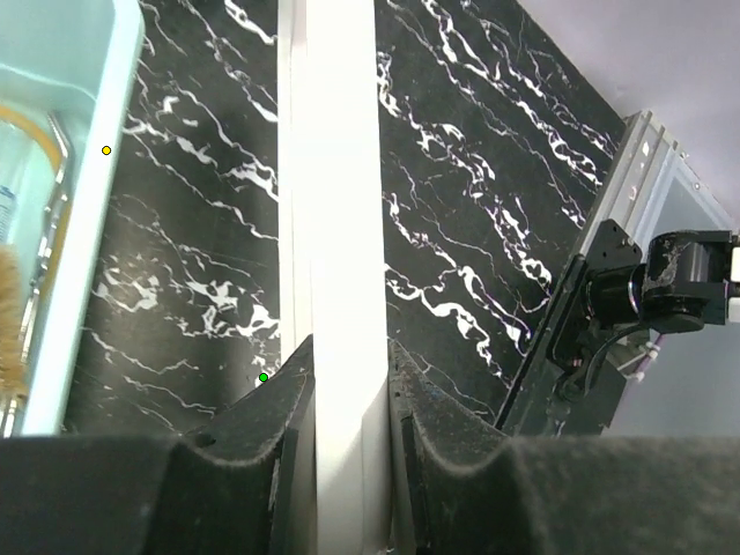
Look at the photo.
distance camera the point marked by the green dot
~38.3 cm
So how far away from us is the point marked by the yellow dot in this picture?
~22.3 cm
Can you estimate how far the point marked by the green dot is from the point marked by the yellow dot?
~21.2 cm
